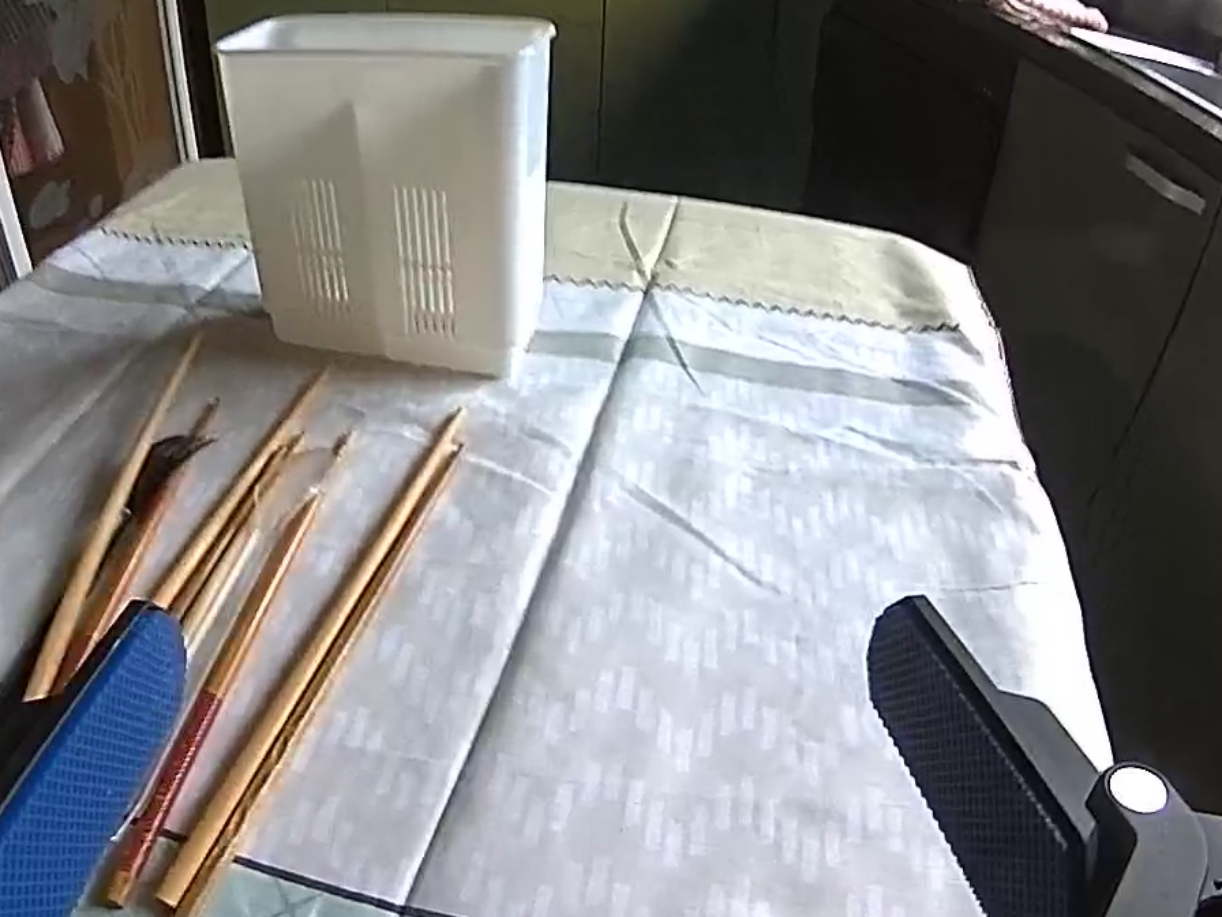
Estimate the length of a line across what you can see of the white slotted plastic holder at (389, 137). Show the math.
Physical size ≈ 16.6 cm
Edge pixels: (370, 354), (386, 13)
Size in the image = √((386 - 370)² + (354 - 13)²) = 341 px
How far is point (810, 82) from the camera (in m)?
1.568
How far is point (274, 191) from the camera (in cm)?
36.9
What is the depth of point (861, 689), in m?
0.259
